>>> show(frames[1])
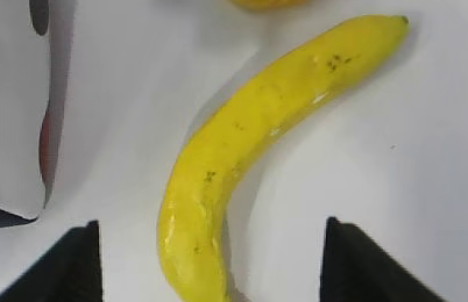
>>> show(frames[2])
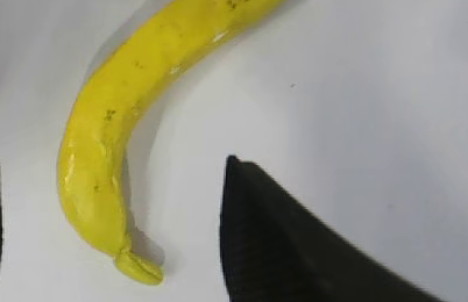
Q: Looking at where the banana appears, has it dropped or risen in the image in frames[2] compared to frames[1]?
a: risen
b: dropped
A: a
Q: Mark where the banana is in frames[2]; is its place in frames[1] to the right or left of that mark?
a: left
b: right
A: b
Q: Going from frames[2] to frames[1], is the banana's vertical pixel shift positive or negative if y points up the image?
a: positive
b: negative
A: b
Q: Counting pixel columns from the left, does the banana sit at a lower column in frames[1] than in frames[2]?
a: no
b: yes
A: a
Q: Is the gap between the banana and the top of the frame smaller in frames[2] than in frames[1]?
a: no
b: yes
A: b
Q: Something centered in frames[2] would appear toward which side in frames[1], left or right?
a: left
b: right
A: b
